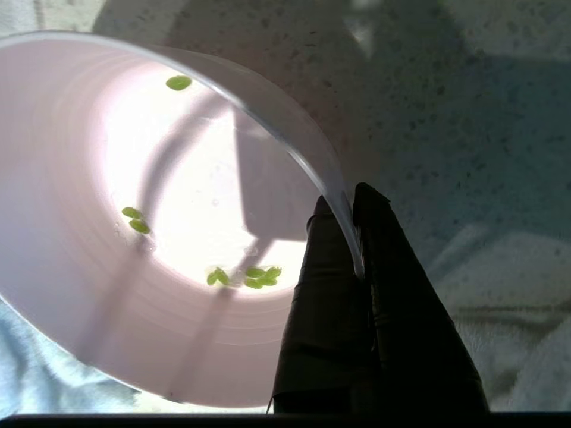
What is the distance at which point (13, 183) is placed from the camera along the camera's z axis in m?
0.15

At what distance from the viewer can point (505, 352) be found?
0.14 m

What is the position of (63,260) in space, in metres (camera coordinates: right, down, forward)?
(-0.088, 0.019, 0.162)

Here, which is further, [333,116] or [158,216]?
[158,216]

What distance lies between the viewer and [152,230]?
17.4cm

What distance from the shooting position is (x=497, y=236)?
134mm

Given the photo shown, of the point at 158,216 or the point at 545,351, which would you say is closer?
the point at 545,351

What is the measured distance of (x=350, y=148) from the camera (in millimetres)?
134

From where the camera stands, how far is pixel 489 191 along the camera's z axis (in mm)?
127

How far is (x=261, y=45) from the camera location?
0.13m

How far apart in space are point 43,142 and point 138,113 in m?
0.03

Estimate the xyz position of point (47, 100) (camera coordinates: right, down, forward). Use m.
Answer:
(-0.077, -0.037, 0.132)

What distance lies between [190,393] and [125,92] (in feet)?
0.39

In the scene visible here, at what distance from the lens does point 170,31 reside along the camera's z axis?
0.13 metres

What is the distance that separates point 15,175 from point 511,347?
0.637 feet

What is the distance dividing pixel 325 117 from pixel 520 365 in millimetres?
117

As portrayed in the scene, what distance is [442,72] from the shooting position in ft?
0.38

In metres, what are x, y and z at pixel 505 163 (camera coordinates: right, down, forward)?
(0.073, -0.017, 0.121)

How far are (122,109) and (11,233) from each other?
6.2 centimetres

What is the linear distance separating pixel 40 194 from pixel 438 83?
0.15 meters
